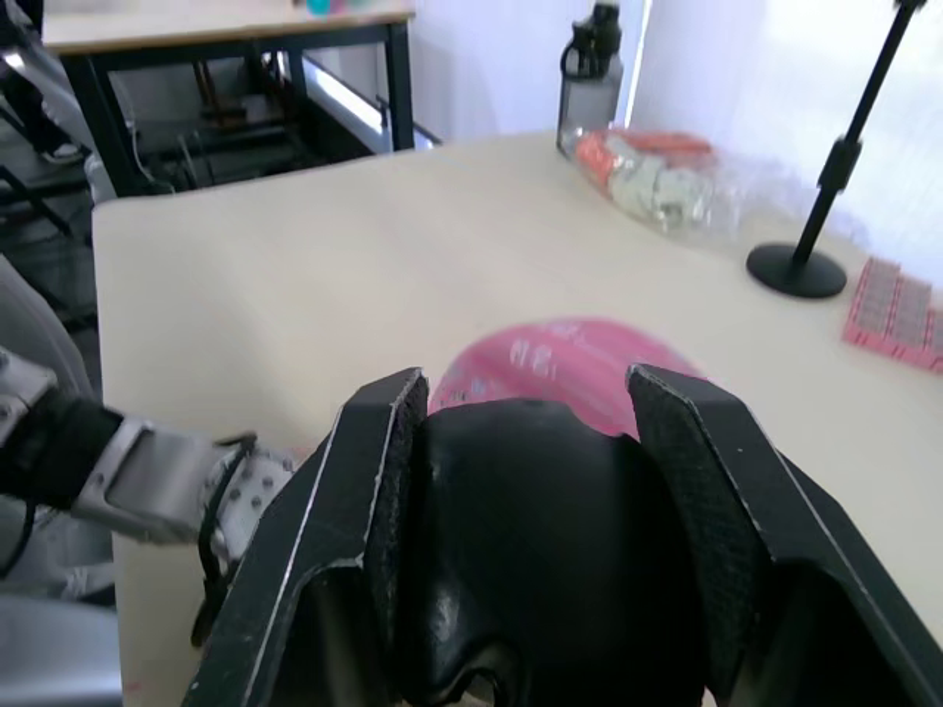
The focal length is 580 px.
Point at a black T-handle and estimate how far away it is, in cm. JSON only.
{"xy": [540, 551], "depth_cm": 6.8}
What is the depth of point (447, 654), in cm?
6.2
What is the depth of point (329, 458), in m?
0.07
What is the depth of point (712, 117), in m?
0.91
